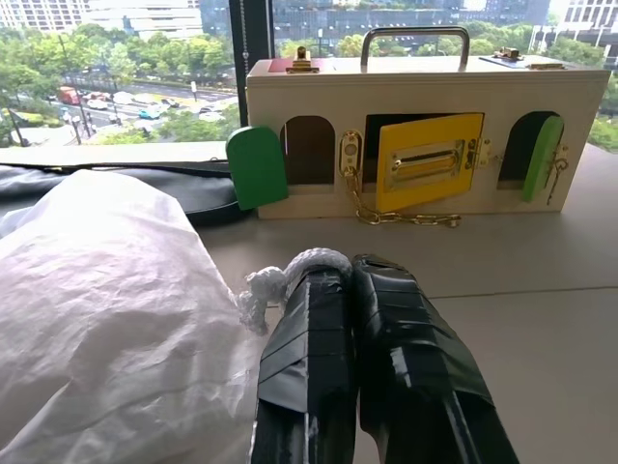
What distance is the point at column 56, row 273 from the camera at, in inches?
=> Roughly 5.5 in.
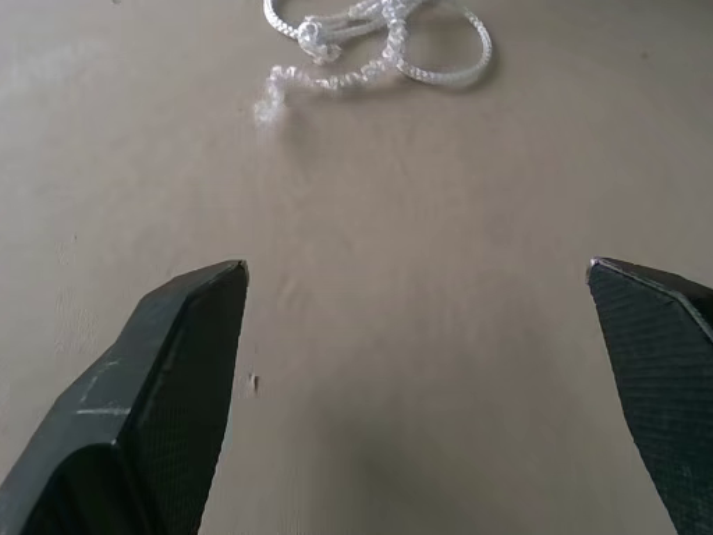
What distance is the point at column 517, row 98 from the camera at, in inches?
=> Roughly 6.3 in.
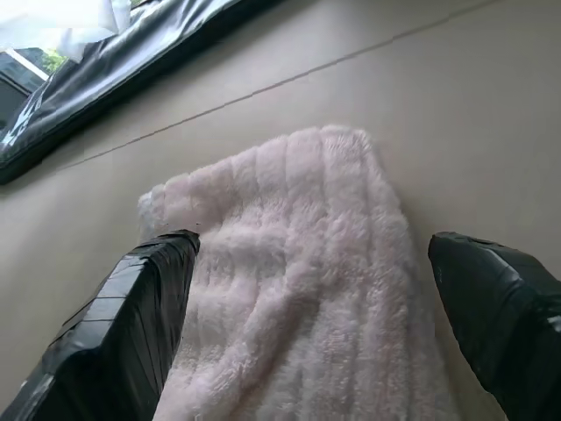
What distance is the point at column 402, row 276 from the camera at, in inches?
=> Roughly 3.9 in.
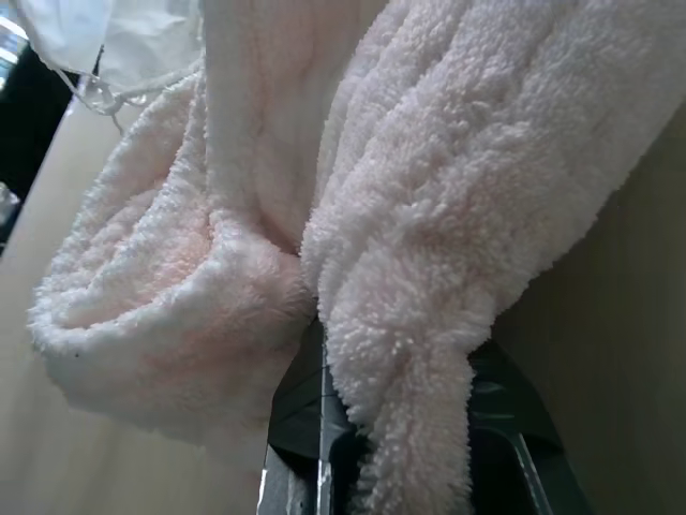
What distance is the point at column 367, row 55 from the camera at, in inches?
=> Roughly 3.1 in.
